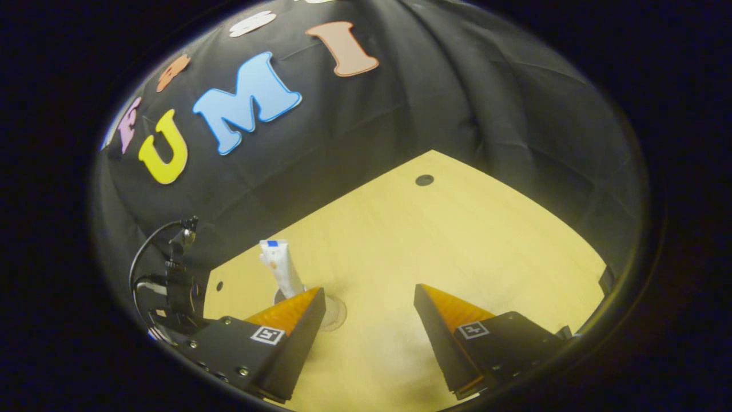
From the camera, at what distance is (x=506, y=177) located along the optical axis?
23.66 inches

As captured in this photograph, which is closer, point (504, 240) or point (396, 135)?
point (504, 240)

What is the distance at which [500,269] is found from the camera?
0.235 metres

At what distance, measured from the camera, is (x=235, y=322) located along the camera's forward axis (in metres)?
0.065

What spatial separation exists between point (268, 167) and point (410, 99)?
57.9 cm

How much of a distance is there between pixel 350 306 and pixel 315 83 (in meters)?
0.677

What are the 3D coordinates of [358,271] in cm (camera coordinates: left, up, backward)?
(1.8, -14.3, -35.9)

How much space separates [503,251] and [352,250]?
32.5cm

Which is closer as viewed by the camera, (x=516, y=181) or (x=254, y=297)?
(x=254, y=297)

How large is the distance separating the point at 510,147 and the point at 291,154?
32.24 inches

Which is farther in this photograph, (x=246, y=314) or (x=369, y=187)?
(x=369, y=187)

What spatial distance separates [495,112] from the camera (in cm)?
46.4

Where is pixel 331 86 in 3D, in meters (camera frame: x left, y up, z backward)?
(0.111, 0.448, -0.448)

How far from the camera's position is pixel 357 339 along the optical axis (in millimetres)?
229

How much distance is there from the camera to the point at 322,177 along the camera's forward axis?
0.633 meters

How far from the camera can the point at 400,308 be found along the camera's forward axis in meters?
0.258

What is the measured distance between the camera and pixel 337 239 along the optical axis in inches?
18.79

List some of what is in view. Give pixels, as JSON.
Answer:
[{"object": "toothpaste tube", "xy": [279, 270]}, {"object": "cable", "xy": [133, 265]}]
